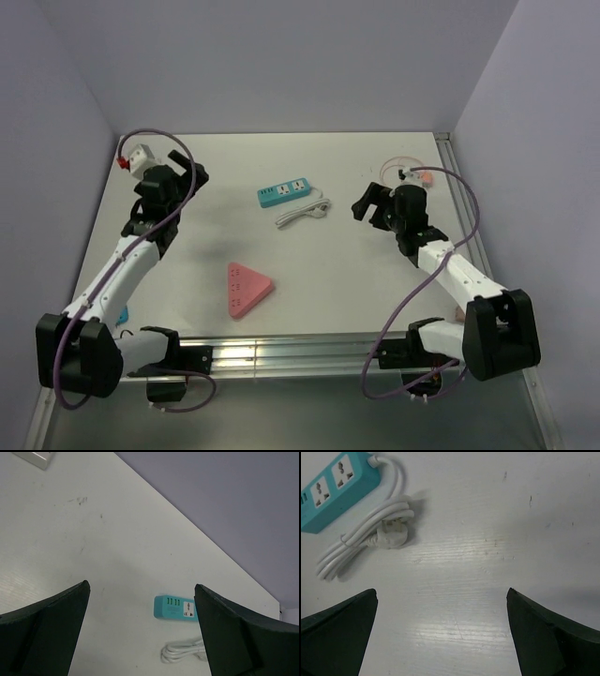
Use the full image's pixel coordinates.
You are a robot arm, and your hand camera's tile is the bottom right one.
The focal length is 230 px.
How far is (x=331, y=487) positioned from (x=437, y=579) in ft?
0.610

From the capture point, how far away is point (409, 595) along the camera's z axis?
0.916 feet

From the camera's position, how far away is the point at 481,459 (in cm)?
23.5

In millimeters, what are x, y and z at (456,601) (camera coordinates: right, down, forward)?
(7, 42, 251)

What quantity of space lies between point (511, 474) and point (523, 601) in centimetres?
15.2

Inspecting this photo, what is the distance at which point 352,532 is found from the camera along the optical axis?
266 mm

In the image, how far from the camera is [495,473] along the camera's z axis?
22.9cm

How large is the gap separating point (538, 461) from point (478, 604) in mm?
151

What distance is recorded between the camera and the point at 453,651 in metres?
0.254

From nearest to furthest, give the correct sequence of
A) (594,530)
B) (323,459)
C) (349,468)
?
(594,530), (349,468), (323,459)

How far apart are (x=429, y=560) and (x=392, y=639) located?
117 mm

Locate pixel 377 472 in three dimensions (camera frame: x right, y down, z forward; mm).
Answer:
(-94, -119, 292)

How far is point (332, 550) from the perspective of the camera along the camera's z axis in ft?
0.939

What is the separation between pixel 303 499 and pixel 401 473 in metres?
0.156

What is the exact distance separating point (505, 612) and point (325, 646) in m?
0.176

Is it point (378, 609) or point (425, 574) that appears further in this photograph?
point (378, 609)

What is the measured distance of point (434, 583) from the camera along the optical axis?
26.3 centimetres

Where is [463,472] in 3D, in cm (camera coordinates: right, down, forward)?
(1.5, -9.9, 24.4)

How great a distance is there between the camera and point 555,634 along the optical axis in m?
0.080

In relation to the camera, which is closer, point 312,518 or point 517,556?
point 517,556

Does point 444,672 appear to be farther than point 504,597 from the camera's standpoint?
Yes

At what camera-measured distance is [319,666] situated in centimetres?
8.4

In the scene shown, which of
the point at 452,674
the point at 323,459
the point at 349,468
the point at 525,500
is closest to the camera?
the point at 525,500
